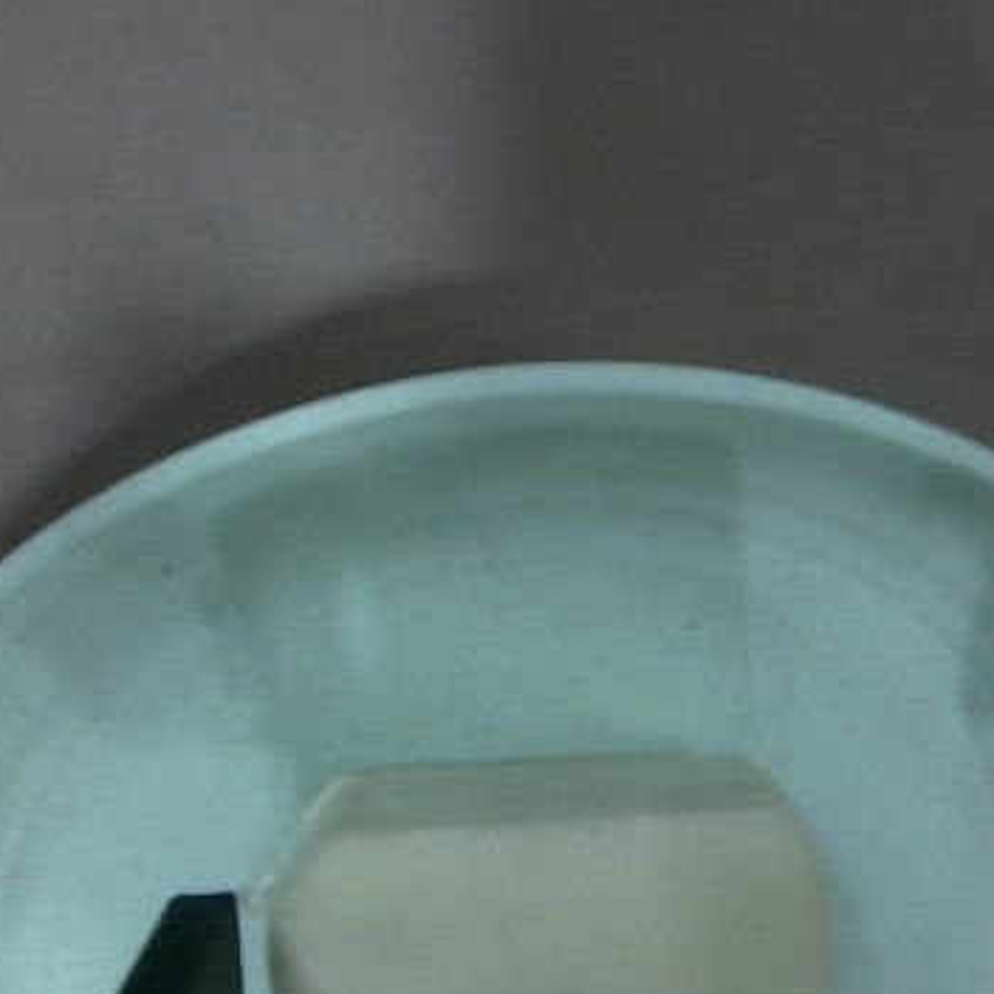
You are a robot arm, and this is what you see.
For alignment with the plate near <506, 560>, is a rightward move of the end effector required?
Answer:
No
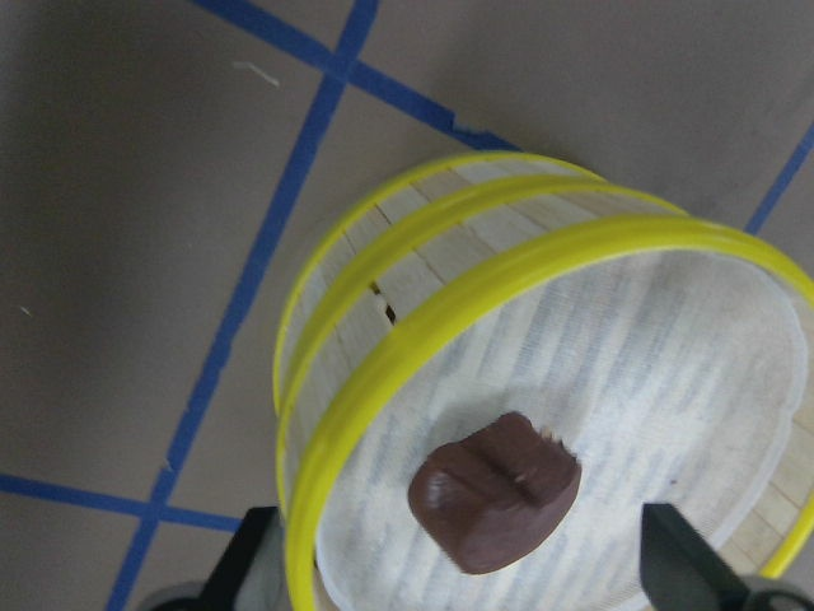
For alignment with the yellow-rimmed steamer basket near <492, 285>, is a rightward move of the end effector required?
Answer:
Yes
